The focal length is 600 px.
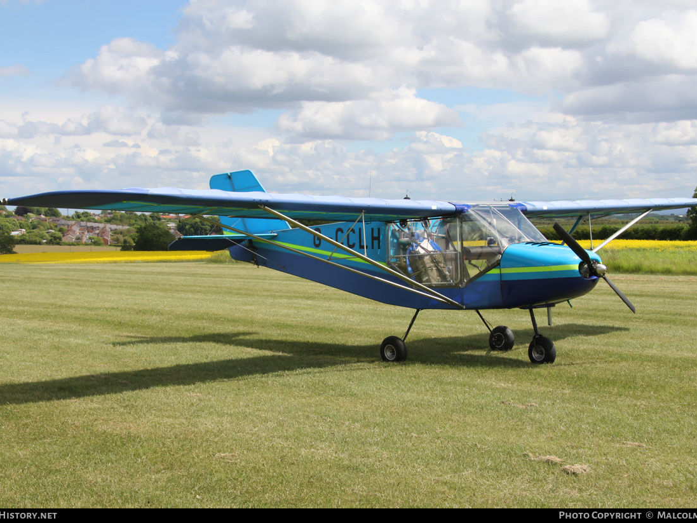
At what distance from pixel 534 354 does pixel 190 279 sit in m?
19.8

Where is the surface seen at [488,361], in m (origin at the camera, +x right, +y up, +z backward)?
(2.12, -1.52, -9.02)

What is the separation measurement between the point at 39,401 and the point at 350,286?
5372 mm

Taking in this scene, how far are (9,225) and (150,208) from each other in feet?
229

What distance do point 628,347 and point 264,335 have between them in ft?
22.1

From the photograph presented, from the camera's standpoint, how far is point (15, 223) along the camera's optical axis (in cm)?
7225

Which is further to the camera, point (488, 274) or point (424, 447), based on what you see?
point (488, 274)

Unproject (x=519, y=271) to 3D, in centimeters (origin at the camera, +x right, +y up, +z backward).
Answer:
(243, -14, -847)

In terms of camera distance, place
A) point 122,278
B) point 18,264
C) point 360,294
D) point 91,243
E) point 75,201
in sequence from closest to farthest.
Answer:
point 75,201, point 360,294, point 122,278, point 18,264, point 91,243

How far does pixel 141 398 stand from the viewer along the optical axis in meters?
7.03

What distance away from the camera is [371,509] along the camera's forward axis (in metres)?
3.98

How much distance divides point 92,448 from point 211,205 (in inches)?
134

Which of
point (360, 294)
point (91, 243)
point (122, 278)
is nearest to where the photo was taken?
point (360, 294)

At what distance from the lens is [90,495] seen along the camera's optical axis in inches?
170

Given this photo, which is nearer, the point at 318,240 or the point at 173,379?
the point at 173,379

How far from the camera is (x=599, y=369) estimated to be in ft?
27.0

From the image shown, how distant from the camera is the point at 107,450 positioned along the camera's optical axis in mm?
5271

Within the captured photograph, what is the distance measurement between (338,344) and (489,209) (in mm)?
3752

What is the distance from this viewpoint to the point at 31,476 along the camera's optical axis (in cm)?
468

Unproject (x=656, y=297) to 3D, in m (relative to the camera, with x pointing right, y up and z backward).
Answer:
(9.09, -1.05, -17.51)

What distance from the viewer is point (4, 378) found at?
8190 millimetres

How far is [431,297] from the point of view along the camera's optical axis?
9524 mm
